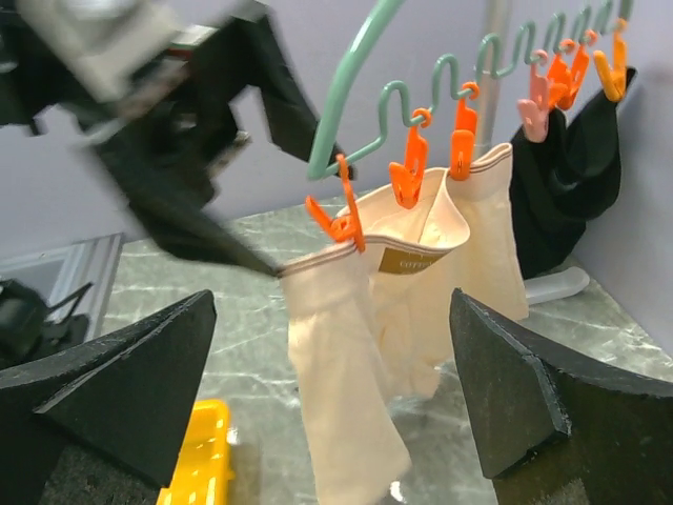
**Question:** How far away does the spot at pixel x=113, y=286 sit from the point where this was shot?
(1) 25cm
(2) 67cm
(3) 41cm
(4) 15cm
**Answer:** 2

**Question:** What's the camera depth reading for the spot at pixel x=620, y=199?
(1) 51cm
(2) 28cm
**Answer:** 1

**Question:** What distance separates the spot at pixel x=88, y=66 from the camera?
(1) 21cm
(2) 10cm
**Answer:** 1

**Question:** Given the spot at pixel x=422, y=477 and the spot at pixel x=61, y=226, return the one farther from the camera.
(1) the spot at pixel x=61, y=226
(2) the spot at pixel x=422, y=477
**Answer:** 1

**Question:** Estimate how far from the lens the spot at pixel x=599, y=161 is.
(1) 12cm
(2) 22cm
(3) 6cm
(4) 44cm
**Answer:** 4

